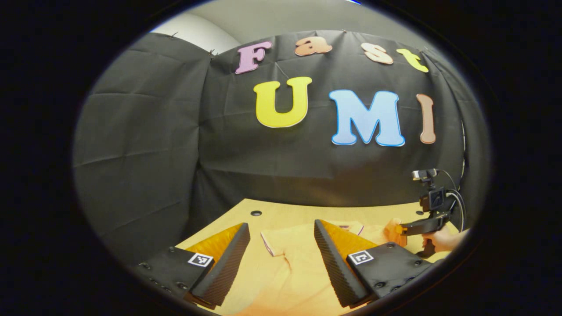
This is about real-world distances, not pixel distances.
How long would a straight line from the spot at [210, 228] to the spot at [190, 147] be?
74.3 centimeters.
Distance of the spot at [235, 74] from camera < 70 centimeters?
No.
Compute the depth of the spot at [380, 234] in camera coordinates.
37.5 centimeters.
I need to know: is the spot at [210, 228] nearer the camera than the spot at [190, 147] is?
Yes.
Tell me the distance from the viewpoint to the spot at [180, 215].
75.8 centimeters.
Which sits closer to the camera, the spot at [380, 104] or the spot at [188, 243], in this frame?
The spot at [188, 243].
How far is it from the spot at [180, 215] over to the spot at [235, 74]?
127.9 centimeters.
